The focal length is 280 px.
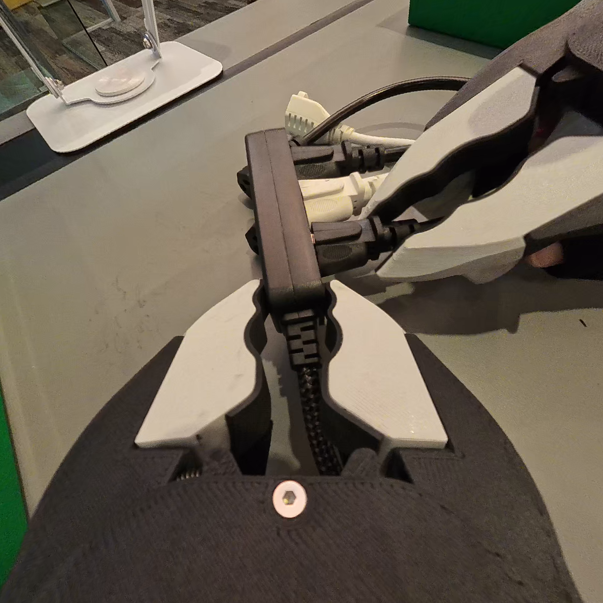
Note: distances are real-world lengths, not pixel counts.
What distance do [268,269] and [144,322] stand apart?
0.398 ft

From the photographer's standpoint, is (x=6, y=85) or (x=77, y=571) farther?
(x=6, y=85)

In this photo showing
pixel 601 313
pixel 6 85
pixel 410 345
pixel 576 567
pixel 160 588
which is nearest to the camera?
pixel 160 588

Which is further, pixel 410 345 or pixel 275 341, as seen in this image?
pixel 275 341

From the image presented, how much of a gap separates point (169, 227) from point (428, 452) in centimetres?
23.8

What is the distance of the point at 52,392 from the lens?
173 millimetres

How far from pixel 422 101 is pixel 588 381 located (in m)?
0.271

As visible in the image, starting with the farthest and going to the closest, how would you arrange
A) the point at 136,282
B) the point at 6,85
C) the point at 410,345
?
the point at 6,85 → the point at 136,282 → the point at 410,345

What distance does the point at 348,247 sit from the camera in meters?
0.134

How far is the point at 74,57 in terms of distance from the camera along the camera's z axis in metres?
2.364

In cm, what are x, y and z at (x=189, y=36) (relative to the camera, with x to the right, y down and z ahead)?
(-17.0, -39.8, 42.5)

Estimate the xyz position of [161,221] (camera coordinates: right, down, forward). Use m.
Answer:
(-0.118, -0.067, 0.237)

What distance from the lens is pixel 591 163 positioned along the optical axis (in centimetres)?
9.7

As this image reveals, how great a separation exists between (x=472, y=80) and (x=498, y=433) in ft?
0.499

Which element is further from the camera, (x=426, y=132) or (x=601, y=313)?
(x=601, y=313)

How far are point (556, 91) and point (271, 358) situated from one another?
0.579ft

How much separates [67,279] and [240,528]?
0.249 m

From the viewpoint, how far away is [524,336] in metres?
0.160

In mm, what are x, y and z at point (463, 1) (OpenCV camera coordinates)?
(170, -316, 302)

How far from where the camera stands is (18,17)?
113.96 inches

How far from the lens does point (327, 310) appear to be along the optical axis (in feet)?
0.406

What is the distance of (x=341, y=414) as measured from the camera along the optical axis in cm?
6.8

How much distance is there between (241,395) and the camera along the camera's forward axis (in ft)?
0.238
